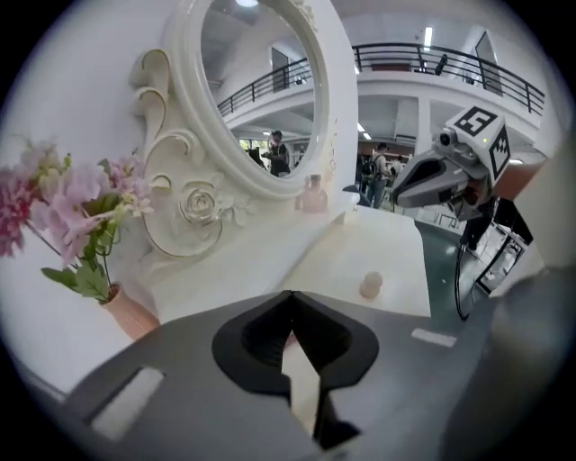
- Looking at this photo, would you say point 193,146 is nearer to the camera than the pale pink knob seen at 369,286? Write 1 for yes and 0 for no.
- 1
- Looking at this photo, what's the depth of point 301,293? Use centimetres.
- approximately 10.0 cm
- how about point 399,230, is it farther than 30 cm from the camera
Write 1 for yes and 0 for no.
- 1
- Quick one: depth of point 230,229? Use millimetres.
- approximately 241 mm
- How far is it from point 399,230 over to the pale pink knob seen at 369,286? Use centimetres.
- approximately 40.1 cm
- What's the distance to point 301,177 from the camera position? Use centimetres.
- approximately 38.6 cm
